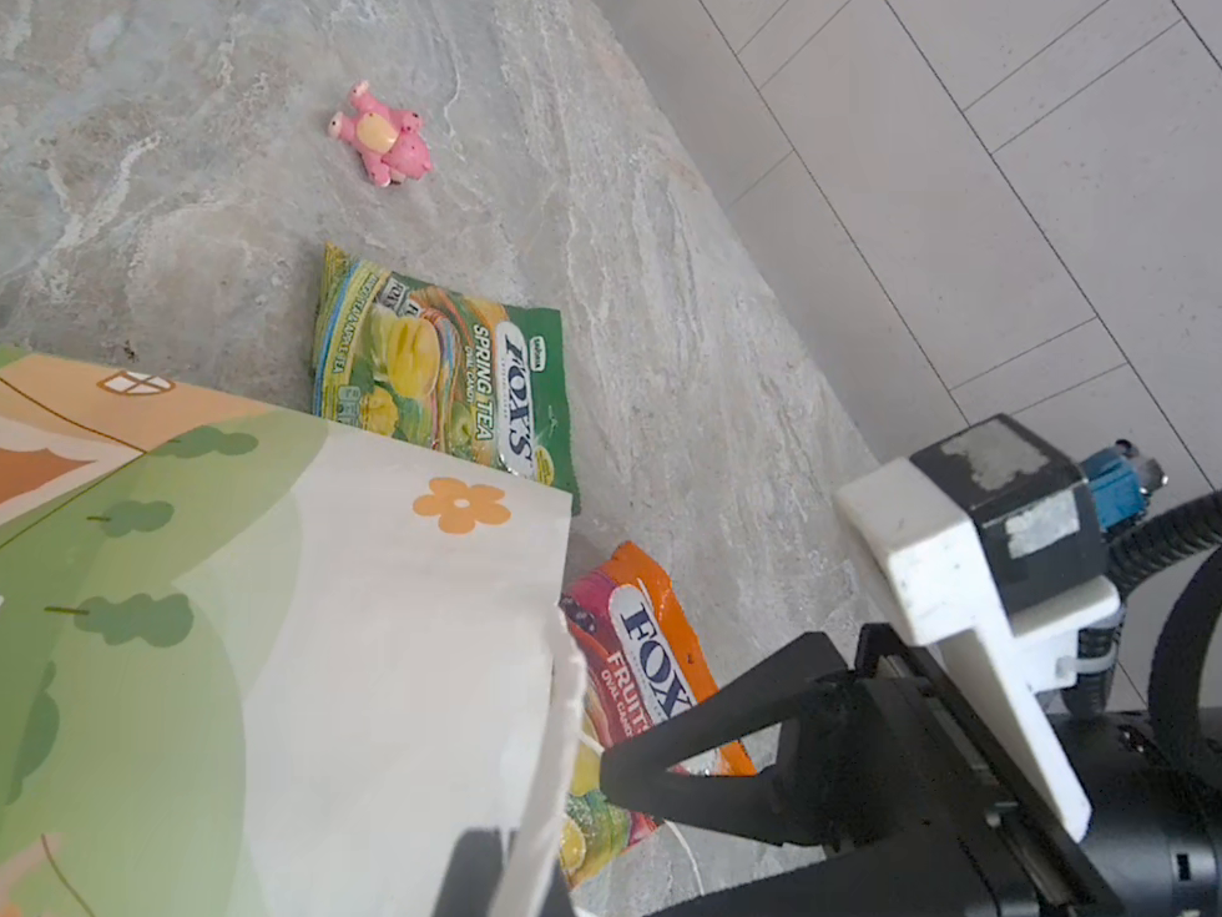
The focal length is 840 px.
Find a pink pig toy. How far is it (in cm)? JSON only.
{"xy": [384, 132], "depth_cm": 52.8}
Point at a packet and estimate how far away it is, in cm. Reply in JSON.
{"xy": [434, 366], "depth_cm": 48.3}
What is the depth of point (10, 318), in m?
0.392
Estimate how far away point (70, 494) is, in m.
0.194
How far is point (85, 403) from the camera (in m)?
0.213
